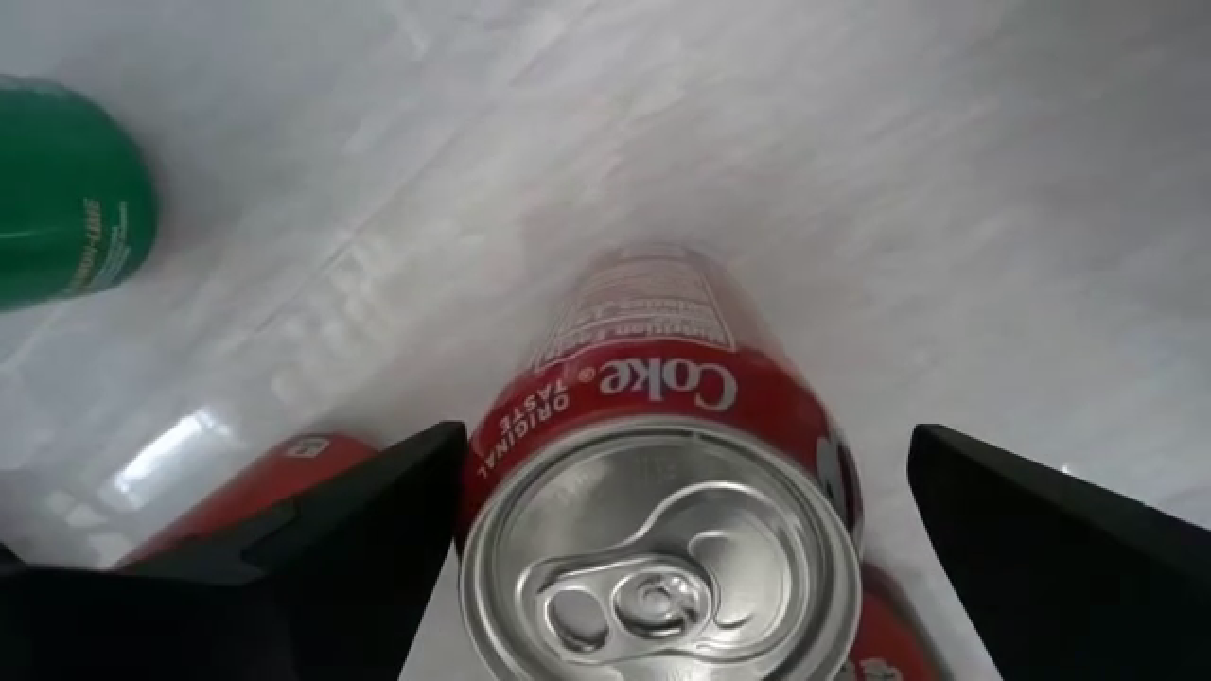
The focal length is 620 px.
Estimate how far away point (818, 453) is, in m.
0.087
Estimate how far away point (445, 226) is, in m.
0.194
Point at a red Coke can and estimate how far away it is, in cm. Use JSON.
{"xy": [653, 549], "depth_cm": 8.3}
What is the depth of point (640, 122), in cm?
18.1
